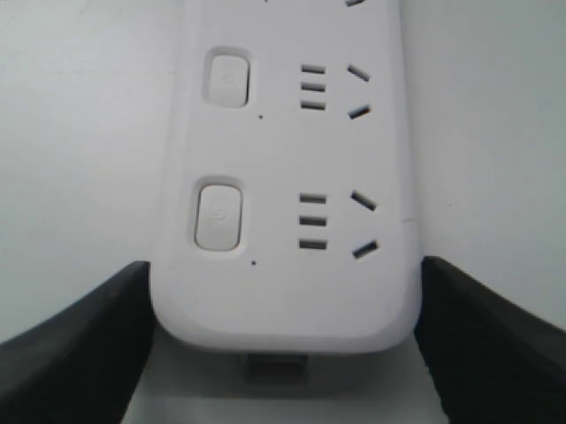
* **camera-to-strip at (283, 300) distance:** 0.11 m
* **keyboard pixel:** not in this picture
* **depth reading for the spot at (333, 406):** 0.13 m
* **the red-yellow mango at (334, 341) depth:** no red-yellow mango in view
